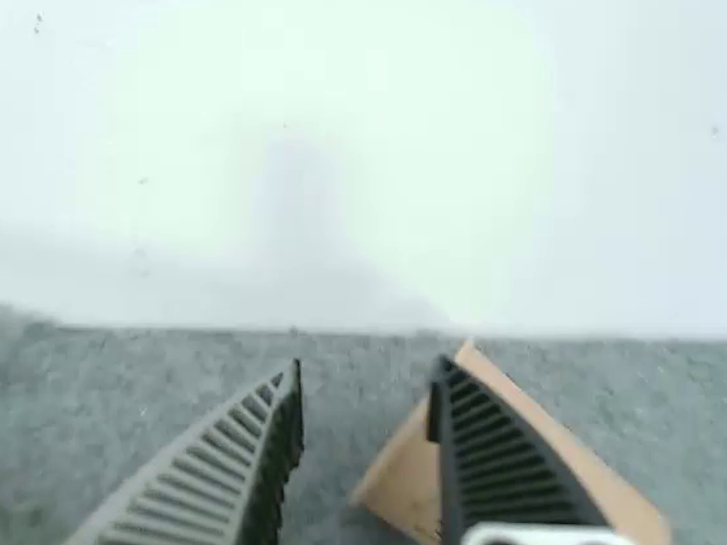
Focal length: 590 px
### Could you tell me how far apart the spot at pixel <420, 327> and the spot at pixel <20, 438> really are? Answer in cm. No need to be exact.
The distance is about 17 cm.

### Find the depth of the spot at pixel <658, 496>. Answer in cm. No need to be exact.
It's about 24 cm away.

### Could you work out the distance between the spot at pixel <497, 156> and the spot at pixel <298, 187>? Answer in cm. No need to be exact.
approx 9 cm

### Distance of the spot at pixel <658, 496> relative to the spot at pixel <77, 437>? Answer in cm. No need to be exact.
About 23 cm, straight-line.

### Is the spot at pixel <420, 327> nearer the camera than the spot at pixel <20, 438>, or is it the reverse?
I'd say the spot at pixel <20, 438>.

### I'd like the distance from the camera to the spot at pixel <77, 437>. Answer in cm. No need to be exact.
I'd estimate 20 cm.

